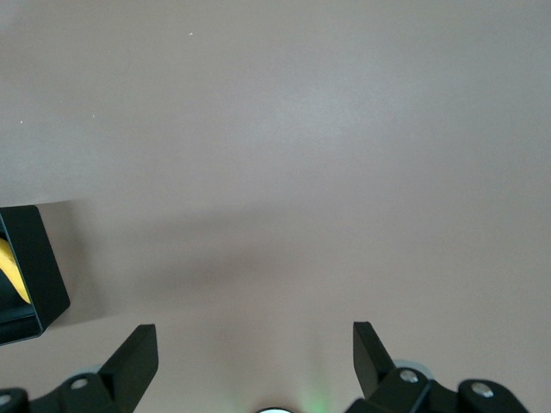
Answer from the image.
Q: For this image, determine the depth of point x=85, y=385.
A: 10.2 cm
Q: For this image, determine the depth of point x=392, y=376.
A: 10.6 cm
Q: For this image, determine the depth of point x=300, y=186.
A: 65.4 cm
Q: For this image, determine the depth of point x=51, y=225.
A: 65.9 cm
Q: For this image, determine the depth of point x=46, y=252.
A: 63.7 cm
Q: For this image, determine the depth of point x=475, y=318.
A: 70.2 cm
